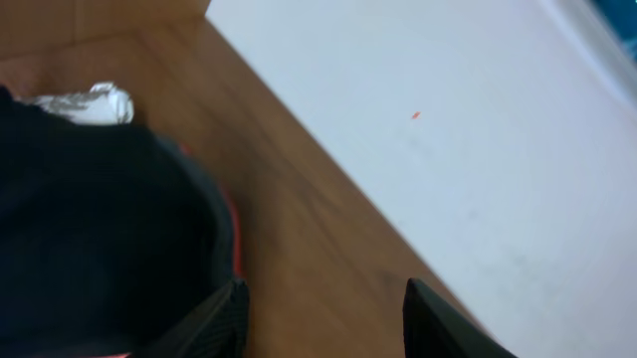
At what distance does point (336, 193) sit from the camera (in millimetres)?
543

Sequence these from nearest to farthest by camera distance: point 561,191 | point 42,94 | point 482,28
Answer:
point 42,94 < point 482,28 < point 561,191

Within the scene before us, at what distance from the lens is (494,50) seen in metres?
0.391

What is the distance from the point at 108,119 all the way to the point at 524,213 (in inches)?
21.07

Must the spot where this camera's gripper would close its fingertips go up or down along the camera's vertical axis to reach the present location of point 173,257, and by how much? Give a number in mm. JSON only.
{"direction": "down", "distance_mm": 21}

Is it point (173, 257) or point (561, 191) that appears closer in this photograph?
point (173, 257)

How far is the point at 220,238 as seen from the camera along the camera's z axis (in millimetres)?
266

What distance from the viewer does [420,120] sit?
0.471 meters

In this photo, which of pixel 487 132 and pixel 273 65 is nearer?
pixel 487 132

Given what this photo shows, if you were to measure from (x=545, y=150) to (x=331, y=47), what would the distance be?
1.067ft

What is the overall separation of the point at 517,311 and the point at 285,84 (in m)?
0.561

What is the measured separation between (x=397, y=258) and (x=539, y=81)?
336 mm

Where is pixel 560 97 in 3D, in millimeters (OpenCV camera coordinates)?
(287, -99, 383)

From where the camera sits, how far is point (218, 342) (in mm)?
75

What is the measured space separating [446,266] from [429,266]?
1.21 inches

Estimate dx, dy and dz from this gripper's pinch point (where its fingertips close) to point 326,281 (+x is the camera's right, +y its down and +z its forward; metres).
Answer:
(0.009, 0.109, 0.358)

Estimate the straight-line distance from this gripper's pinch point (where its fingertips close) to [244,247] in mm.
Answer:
328

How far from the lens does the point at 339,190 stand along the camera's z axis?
55.1 centimetres

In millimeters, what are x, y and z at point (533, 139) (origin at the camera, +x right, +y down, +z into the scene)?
(276, -52, 415)

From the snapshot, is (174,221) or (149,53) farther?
(149,53)

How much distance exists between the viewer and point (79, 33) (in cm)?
39.0

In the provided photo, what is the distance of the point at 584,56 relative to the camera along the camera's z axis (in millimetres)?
361

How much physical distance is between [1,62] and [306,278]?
1.376ft

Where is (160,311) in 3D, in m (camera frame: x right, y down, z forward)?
(-0.106, 0.087, 0.211)

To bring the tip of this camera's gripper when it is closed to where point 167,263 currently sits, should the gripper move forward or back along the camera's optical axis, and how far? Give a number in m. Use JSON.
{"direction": "forward", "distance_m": 0.130}

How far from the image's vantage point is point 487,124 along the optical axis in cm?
43.3

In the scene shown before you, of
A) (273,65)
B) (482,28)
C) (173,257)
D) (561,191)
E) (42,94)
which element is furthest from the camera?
(273,65)
